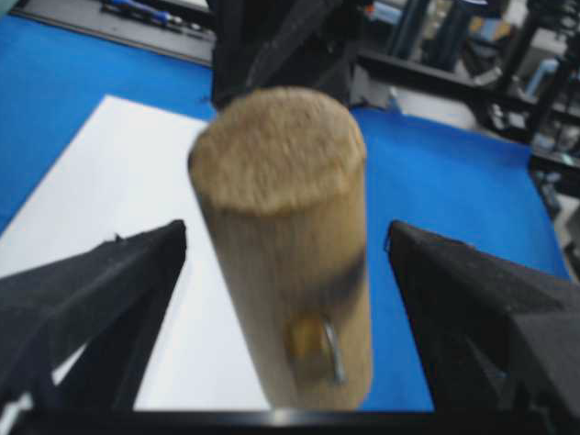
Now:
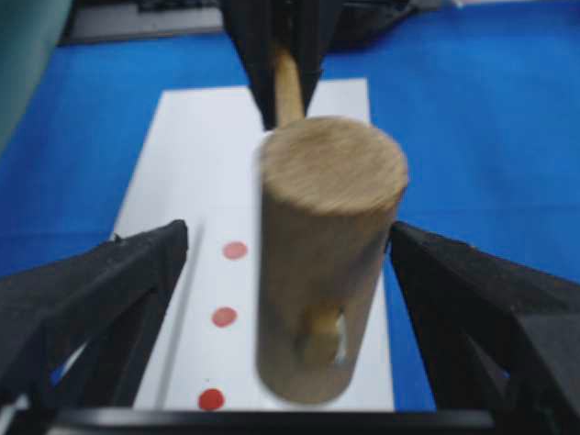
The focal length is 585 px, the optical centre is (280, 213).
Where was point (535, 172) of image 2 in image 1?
hidden
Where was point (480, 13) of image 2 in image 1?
[420, 126]
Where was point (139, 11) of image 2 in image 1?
[102, 10]
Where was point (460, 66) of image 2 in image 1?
[392, 168]
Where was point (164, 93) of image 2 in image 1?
[106, 97]
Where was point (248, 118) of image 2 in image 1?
[184, 151]
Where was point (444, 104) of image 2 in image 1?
[371, 197]
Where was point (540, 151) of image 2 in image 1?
hidden
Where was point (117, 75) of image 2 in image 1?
[62, 64]
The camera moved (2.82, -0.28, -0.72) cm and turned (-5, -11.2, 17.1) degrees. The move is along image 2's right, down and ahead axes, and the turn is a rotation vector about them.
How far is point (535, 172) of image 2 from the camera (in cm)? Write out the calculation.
Match in image 1: hidden, so can't triangulate
Depth: about 49.1 cm
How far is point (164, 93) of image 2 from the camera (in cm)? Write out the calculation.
Match in image 1: (106, 97)
Lens distortion: small
Without the rotation = (106, 97) rotated by (5, 11.2, -17.1) degrees = (189, 88)
Shift in x = 189 - 164 = 25 px
Pixels from centre = 189 - 280 = -91 px
Depth = (focal length * move right - pixels from centre * move ahead) / shift = (585 * 2.82 - (-91) * (-0.72)) / 25 = (1649.7 - 65.52) / 25 = 1584.18 / 25 = 63.4 cm
